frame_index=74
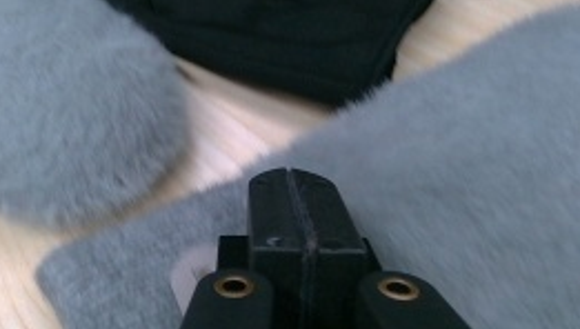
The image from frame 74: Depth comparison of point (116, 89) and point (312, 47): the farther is point (312, 47).
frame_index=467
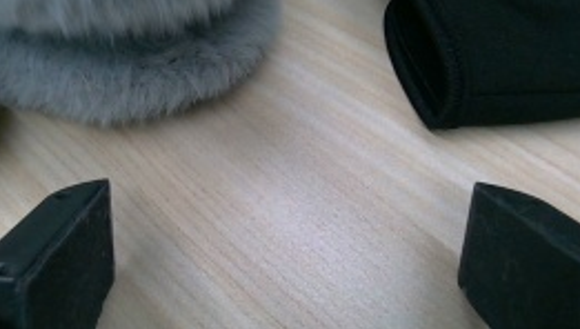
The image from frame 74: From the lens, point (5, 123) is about 12.8 centimeters away.
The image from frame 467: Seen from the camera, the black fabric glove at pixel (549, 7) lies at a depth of 13.2 centimeters.
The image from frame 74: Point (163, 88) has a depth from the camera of 14.5 centimeters.
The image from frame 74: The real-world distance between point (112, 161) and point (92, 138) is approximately 0.8 centimeters.
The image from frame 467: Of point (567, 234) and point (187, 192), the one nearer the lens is point (567, 234).
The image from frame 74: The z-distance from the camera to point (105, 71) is 13.9 centimeters.
